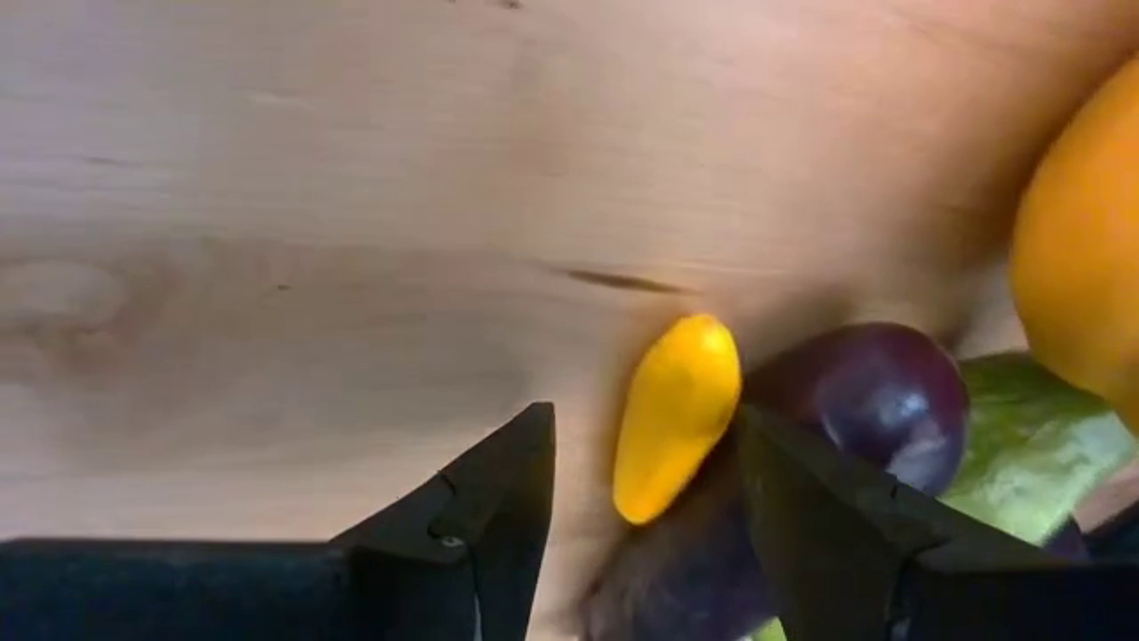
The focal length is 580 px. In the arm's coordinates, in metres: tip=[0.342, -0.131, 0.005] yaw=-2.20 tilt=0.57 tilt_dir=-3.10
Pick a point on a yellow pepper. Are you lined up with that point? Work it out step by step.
Yellow pepper: pixel (682, 399)
Where the gripper would land: (595, 369)
Offset right in the image ≈ 0.014 m
Offset up in the image ≈ 0.000 m
Image right, in the arm's axes = (cos(yaw), sin(yaw)) = (cos(-2.20), sin(-2.20)) = (-0.589, -0.808)
Image up, in the arm's axes = (-sin(yaw), cos(yaw)) = (0.808, -0.589)
Move = offset right × image right + offset up × image up = 0.014 × (-0.589, -0.808) + 0.000 × (0.808, -0.589) = (-0.008, -0.011) m
New position = tip + move = (0.342, -0.131) + (-0.008, -0.011) = (0.334, -0.142) m
Distance to move = √((-0.008)² + (-0.011)²) = 0.014 m
Lined up (within 0.02 m)? 0.014 < 0.02, so yes
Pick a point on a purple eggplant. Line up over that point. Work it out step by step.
Purple eggplant: pixel (867, 385)
Where the gripper would land: (595, 369)
Offset right in the image ≈ 0.048 m
Offset up in the image ≈ 0.002 m
Image right, in the arm's axes = (cos(yaw), sin(yaw)) = (cos(-2.20), sin(-2.20)) = (-0.589, -0.808)
Image up, in the arm's axes = (-sin(yaw), cos(yaw)) = (0.808, -0.589)
Move = offset right × image right + offset up × image up = 0.048 × (-0.589, -0.808) + 0.002 × (0.808, -0.589) = (-0.027, -0.040) m
New position = tip + move = (0.342, -0.131) + (-0.027, -0.040) = (0.315, -0.171) m
Distance to move = √((-0.027)² + (-0.040)²) = 0.048 m
Lined up before the move (within 0.02 m)? 0.048 ≥ 0.02, so no
